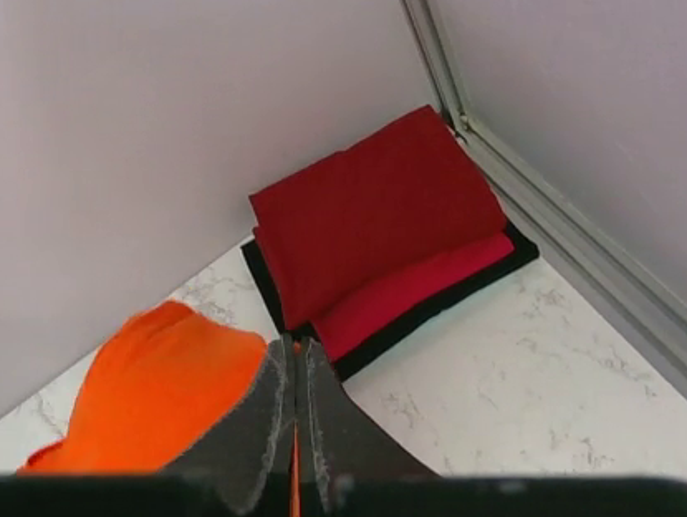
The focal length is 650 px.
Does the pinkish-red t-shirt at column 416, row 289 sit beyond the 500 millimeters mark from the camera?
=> yes
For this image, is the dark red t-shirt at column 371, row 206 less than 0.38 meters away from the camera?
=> no
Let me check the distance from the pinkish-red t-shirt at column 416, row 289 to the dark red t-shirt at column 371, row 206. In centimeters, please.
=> ~11.1 centimeters
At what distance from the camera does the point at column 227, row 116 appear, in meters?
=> ~0.720 meters
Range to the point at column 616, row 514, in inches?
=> ~1.3 inches
